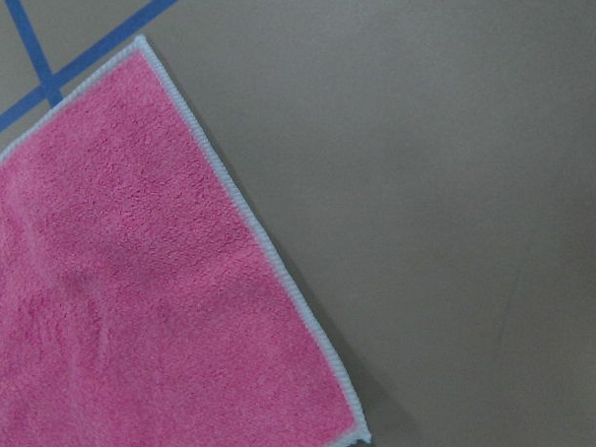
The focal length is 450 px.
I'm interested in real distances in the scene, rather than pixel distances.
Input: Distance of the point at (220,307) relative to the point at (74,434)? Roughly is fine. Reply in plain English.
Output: Around 5 in, point to point.
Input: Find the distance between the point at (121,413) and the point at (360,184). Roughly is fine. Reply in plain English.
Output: It's about 7 in.
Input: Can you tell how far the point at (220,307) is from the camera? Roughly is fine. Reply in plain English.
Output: Estimated at 9 in.
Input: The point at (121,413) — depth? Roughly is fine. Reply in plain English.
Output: Roughly 10 in from the viewpoint.
